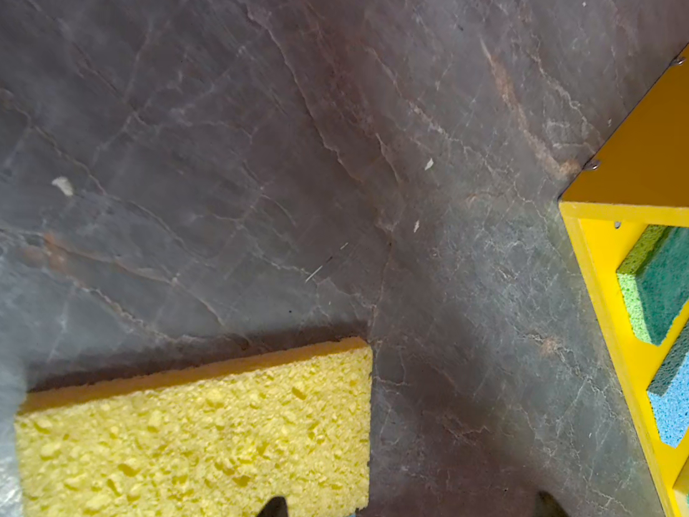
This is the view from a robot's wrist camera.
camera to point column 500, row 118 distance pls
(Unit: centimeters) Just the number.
22.5
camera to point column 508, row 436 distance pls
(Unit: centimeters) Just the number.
26.5
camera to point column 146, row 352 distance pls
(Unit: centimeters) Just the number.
16.4
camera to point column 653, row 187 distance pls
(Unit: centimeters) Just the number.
21.1
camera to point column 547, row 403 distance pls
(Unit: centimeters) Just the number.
28.0
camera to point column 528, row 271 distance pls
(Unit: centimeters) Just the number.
25.3
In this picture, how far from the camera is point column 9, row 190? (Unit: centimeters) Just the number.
14.2
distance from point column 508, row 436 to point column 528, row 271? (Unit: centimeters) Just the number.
10.5
